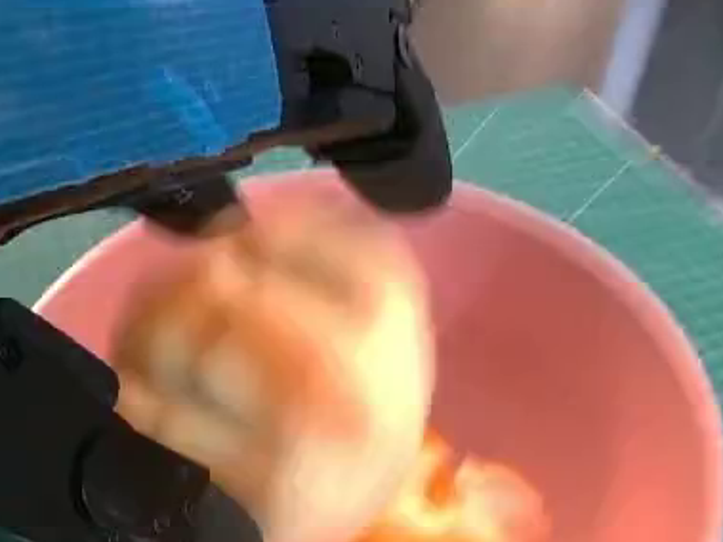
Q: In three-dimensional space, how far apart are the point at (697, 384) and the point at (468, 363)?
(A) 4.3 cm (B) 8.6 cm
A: B
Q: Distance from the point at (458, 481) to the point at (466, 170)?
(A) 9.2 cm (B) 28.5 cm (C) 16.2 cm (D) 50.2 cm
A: B
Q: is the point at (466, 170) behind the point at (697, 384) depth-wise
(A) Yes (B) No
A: A
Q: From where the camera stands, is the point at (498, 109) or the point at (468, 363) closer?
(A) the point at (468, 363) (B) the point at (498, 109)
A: A
